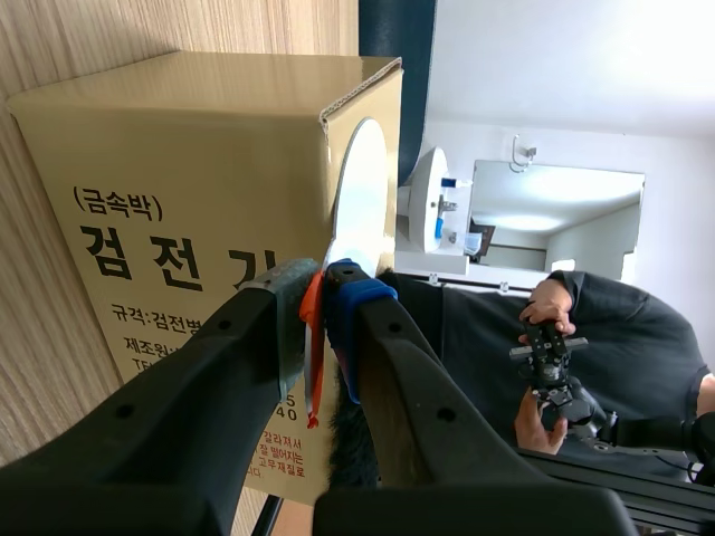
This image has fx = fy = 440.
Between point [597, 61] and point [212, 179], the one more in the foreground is point [212, 179].
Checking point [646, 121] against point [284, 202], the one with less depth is point [284, 202].
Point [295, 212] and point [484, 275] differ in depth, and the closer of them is point [295, 212].
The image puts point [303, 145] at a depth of 10.9 centimeters.
